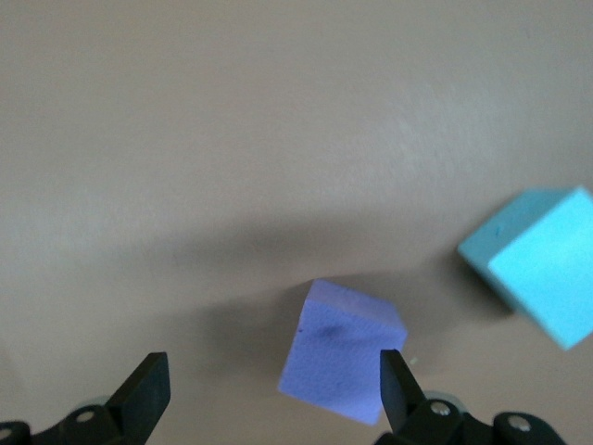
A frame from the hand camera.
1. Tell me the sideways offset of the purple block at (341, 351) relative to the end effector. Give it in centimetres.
3.5 cm to the right
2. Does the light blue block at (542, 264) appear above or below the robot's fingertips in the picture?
above
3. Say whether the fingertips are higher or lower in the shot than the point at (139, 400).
higher
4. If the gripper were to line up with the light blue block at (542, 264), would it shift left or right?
right
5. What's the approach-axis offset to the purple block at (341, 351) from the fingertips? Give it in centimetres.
3.5 cm
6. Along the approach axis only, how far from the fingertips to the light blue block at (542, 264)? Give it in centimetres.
2.4 cm
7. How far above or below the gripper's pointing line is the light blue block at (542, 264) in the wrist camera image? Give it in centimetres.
3.6 cm up
